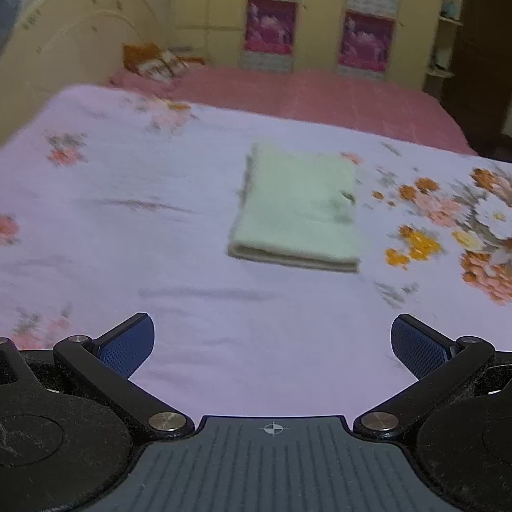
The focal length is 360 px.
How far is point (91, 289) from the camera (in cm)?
41.2
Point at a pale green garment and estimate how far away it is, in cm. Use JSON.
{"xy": [296, 217], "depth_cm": 52.8}
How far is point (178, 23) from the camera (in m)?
2.46
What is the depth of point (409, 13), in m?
2.26
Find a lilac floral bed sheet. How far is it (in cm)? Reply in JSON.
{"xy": [102, 215], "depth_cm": 51.9}
